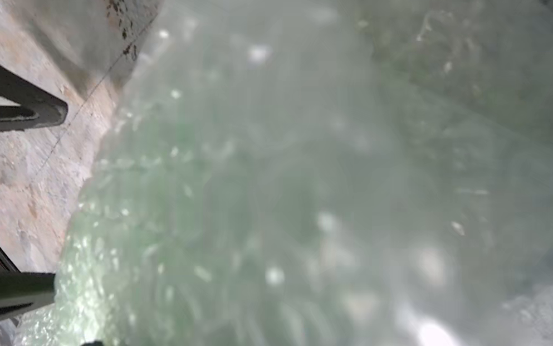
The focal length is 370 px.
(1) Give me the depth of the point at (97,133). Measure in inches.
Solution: Somewhere near 7.6 in.
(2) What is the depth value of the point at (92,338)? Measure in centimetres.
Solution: The point at (92,338) sits about 11.1 cm away.
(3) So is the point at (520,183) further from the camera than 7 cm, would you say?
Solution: yes
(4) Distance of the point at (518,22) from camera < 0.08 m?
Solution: no
